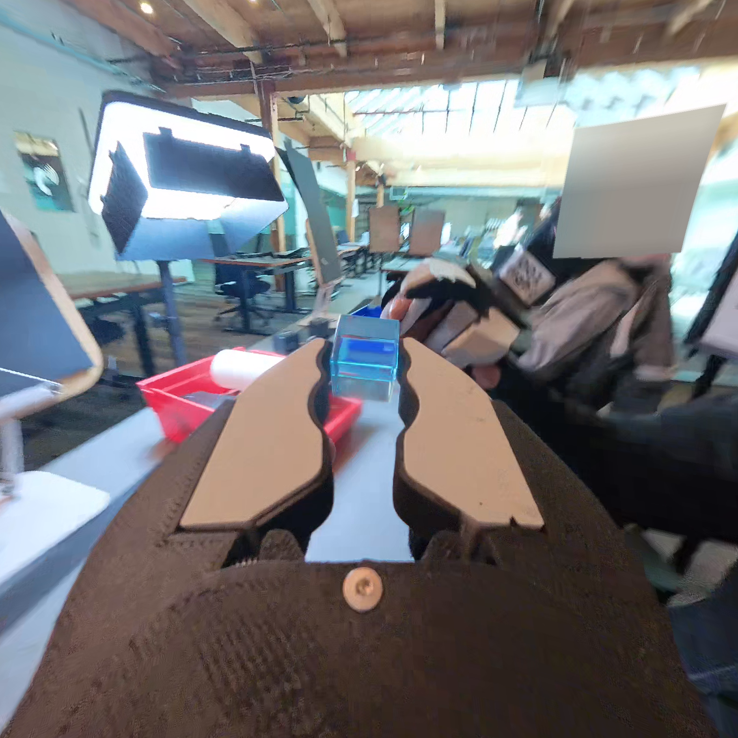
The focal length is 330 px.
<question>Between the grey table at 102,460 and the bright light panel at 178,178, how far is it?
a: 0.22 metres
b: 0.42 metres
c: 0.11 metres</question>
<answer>b</answer>
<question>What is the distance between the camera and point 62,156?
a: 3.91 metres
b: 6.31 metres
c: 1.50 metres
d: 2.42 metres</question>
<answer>a</answer>
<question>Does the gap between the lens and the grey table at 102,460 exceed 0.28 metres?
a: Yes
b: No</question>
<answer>a</answer>
